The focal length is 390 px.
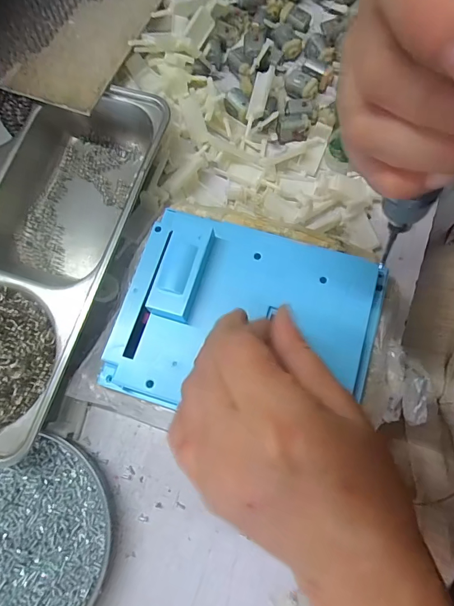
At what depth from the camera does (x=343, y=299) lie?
241 millimetres

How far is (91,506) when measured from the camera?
0.26 meters

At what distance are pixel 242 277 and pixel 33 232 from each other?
18.6 centimetres

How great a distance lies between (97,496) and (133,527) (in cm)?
3.3

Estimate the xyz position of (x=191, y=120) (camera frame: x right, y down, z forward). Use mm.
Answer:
(-30, -153, 324)

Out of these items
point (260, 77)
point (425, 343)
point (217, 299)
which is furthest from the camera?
point (425, 343)

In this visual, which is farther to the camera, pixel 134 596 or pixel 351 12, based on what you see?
pixel 351 12

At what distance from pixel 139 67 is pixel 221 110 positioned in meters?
0.08

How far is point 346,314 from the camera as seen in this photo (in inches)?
9.42

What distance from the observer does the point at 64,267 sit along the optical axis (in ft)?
0.99

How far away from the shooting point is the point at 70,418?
27.9 centimetres

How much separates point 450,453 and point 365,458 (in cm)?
23.4

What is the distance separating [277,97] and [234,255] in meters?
0.17

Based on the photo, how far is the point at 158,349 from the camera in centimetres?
23.7

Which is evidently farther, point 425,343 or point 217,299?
point 425,343

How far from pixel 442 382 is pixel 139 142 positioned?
0.34m

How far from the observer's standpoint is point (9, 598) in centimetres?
24.5

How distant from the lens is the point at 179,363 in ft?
0.76

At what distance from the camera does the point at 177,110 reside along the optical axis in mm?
331

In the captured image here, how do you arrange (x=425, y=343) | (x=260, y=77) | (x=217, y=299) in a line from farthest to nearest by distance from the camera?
1. (x=425, y=343)
2. (x=260, y=77)
3. (x=217, y=299)

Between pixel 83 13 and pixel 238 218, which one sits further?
pixel 83 13

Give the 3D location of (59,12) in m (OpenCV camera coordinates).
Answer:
(-0.142, -0.245, 0.325)

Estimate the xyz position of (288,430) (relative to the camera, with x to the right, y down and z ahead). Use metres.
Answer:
(0.022, 0.045, 0.137)
